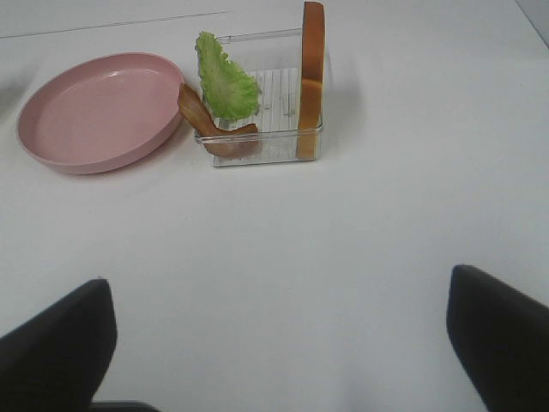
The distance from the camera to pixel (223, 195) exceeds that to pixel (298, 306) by 3.5in.
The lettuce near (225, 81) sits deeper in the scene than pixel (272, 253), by 5.7in.
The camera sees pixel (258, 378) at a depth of 12.7in.
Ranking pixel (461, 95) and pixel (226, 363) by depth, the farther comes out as pixel (461, 95).
